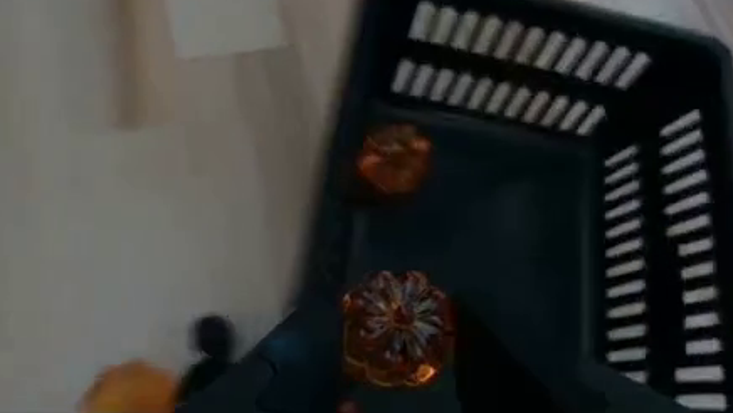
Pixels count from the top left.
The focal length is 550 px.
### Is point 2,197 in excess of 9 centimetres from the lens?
Yes.

